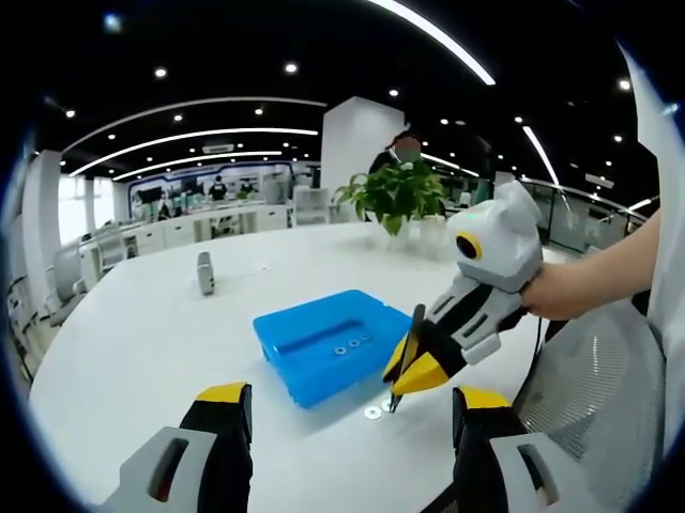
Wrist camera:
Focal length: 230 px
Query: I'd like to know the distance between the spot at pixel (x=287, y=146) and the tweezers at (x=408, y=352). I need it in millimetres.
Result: 5723
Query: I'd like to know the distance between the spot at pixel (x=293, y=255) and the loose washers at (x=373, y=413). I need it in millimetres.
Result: 565
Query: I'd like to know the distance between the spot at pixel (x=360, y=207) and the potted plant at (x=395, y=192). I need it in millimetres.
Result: 181
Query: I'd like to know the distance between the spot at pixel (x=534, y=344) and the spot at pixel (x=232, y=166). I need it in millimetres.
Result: 5814
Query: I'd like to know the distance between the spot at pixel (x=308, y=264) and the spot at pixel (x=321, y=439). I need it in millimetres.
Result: 494
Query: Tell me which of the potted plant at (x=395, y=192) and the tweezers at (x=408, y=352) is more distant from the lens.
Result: potted plant
